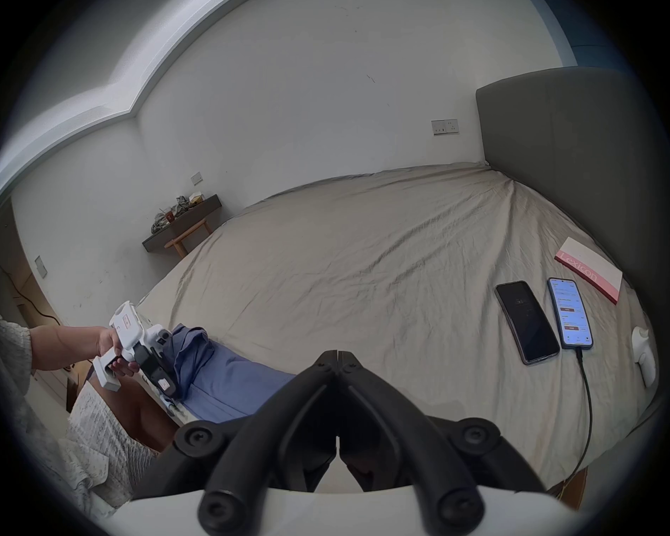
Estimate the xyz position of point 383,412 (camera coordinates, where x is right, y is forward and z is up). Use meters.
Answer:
(0.016, 0.055, -0.048)

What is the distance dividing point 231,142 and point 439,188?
5.266 feet

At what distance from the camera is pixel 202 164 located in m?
1.493

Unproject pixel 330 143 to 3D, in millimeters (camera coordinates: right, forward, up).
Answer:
(-29, 1213, 855)

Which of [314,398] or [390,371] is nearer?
[314,398]

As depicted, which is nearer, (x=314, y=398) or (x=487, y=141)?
(x=314, y=398)

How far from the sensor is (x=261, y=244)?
0.782m

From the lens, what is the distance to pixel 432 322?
294 mm

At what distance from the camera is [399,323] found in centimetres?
31.4

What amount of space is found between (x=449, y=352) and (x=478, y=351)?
0.150ft

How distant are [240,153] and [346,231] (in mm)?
1380

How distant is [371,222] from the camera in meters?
0.637

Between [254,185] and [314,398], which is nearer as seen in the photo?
[314,398]

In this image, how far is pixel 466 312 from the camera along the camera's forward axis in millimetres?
284

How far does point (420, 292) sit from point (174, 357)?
53.3cm

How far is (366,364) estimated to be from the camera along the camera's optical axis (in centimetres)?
27.4

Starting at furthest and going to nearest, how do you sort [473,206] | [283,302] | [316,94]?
[316,94], [473,206], [283,302]

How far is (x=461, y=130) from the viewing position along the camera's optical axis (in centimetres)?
91.3

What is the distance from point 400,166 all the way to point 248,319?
1281 millimetres

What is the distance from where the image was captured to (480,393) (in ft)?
0.589

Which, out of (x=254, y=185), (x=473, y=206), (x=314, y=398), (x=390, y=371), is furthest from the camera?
(x=254, y=185)

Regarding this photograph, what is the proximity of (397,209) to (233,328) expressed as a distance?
62.9 centimetres

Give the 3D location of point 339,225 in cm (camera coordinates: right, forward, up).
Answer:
(1.6, 69.5, 15.1)
